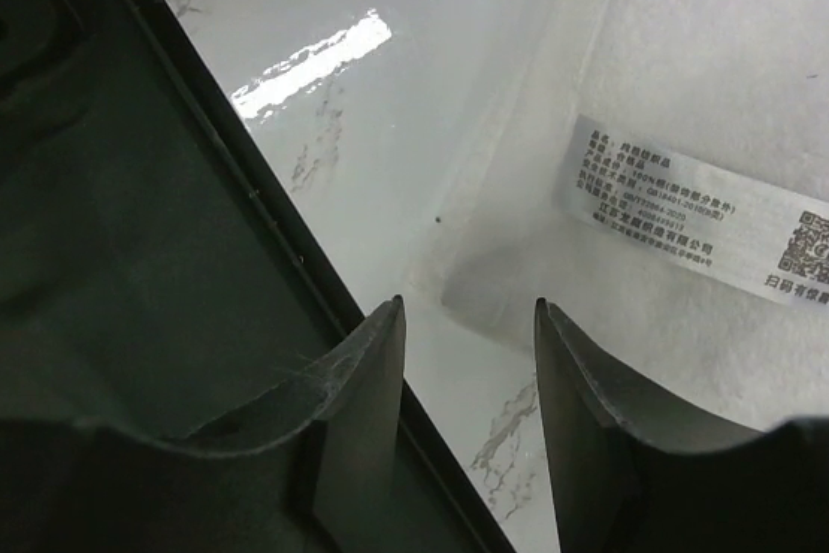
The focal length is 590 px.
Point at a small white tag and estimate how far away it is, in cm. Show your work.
Pixel: (798, 250)
Edge pixels: (714, 277), (747, 178)
Size in the image = sqrt((747 - 714)^2 + (277 - 178)^2) = 104 px
Actual size ≈ 2.5 cm
Distance = focal length * actual size / size in the image = 590 * 2.5 / 104 = 14.2 cm
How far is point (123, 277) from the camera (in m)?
0.161
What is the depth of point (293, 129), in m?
0.166
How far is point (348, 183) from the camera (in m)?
0.170
